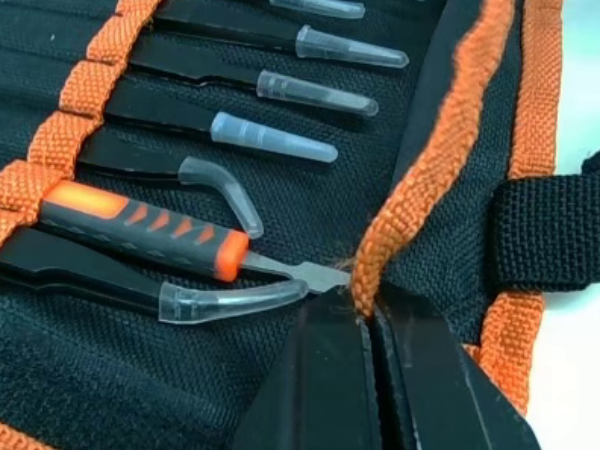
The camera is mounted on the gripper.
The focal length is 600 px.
[request] Along the viewing direction, how far away is the spot at <243, 11>?
(A) 28.5 centimetres
(B) 15.1 centimetres
(C) 53.8 centimetres
[reply] B
[request] What's the z-distance of the spot at <315, 425> from the camera?
(A) 54.9 centimetres
(B) 12.7 centimetres
(C) 6.1 centimetres
(D) 26.4 centimetres
[reply] C
[request] Could you estimate how far the spot at <365, 408> is from the camera?
(A) 3.4 centimetres
(B) 6.4 centimetres
[reply] B
[request] Tell me the distance from the viewpoint to the spot at <565, 408>.
(A) 16.8 centimetres
(B) 9.9 centimetres
(C) 5.8 centimetres
[reply] B
[request] Does the spot at <179, 5> lie farther from the camera than the spot at <197, 218>?
(A) Yes
(B) No
[reply] A
